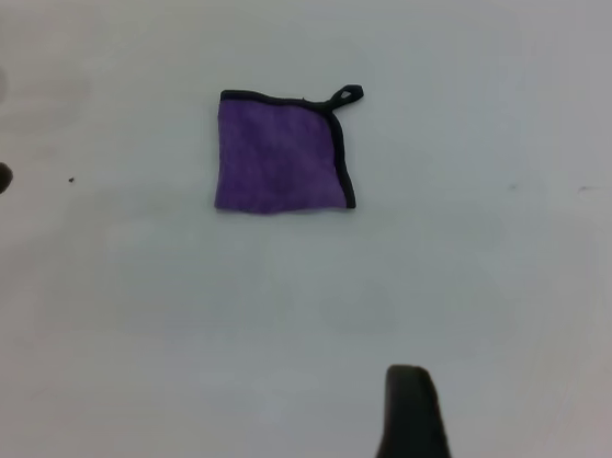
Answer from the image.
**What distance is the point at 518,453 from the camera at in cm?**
45.6

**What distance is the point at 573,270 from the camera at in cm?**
52.8

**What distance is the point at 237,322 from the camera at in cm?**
49.9

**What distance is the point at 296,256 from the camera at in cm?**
52.9

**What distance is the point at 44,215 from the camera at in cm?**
54.4

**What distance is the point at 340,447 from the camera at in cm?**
45.4

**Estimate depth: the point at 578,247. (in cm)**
53.9

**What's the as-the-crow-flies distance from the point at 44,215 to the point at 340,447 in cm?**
29.9

